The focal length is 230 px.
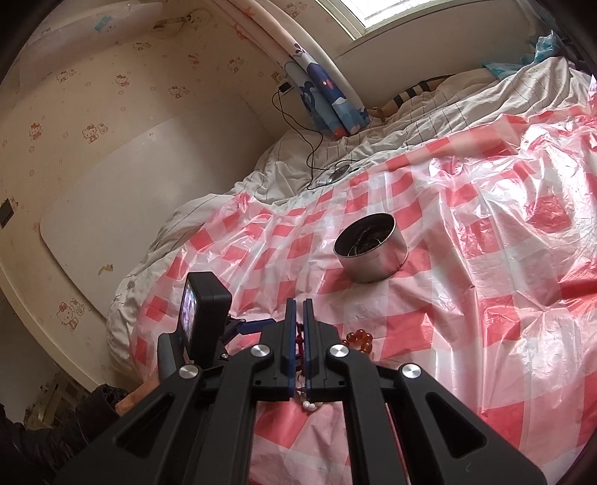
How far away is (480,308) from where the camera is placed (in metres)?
0.157

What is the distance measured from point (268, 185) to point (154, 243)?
1.562ft

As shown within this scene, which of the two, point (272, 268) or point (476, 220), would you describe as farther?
point (272, 268)

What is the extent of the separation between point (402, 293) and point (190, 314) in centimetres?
22.0

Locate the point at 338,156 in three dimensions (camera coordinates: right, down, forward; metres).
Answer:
(0.155, -0.377, 0.867)

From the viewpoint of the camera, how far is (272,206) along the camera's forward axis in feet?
2.681

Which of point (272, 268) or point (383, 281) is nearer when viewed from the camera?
point (383, 281)

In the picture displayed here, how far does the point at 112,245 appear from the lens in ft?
2.116

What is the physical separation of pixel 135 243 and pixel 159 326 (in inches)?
19.46

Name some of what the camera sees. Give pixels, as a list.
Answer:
- white quilt (373, 149)
- black cable (299, 127)
- red cord bracelet (299, 338)

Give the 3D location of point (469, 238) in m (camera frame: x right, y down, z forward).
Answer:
(0.201, -0.013, 0.218)

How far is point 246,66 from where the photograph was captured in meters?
1.036

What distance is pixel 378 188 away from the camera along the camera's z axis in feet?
1.564

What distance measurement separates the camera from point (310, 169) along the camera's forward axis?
3.056 feet

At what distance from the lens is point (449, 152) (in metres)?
0.374

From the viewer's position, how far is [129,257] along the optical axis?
691mm

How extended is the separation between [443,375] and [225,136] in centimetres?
128.2

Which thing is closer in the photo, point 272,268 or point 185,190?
point 272,268
